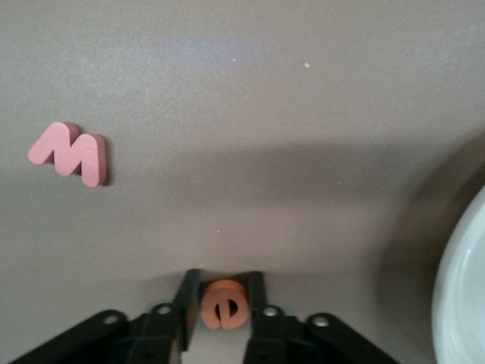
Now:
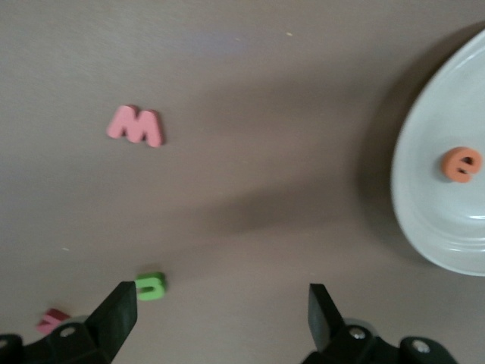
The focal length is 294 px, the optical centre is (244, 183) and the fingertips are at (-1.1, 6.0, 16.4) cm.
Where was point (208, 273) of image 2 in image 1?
out of view
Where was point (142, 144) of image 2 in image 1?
[74, 178]
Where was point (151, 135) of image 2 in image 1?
[88, 169]
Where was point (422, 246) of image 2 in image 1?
out of view
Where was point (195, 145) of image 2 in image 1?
[149, 193]
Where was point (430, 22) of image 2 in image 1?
out of view
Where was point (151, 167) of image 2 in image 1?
[83, 213]
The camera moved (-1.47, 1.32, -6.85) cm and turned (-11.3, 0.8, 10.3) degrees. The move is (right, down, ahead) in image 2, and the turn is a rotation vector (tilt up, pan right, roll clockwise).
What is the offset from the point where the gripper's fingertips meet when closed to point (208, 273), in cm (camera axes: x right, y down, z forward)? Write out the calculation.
In image 1: out of view, so can't triangulate
Estimated depth ≈ 25.8 cm
Right of the camera = (x - centre x) * depth / focal length = (208 - 244) * 25.8 / 294 = -3.2 cm
Down from the camera = (y - centre y) * depth / focal length = (273 - 183) * 25.8 / 294 = 7.9 cm
Offset = (right, down, depth) - fingertips = (-3.2, 7.9, 25.8) - (-1.1, 6.0, 16.4) = (-2.1, 1.9, 9.4) cm
If I closed now, would that point be between the fingertips? no
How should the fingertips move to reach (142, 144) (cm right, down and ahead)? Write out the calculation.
In image 1: (74, 178)
Lens distortion: small
Without the rotation = (74, 178) rotated by (11.3, -0.8, -10.3) degrees = (63, 151)
Disparity in x = 63 - 142 = -79 px
Pixels from centre = 63 - 244 = -181 px
Depth = (focal length * move right - pixels from centre * move ahead) / disparity = (294 * (-1.47) - (-181) * (-6.85)) / (-79) = (-432.18 - 1239.85) / (-79) = -1672.03 / (-79) = 21.2 cm
Right of the camera = (x - centre x) * depth / focal length = (142 - 244) * 21.2 / 294 = -7.4 cm
Down from the camera = (y - centre y) * depth / focal length = (144 - 183) * 21.2 / 294 = -2.8 cm
Offset = (right, down, depth) - fingertips = (-7.4, -2.8, 21.2) - (-1.1, 6.0, 16.4) = (-6.3, -8.8, 4.8) cm
If I closed now, would that point be between the fingertips? no
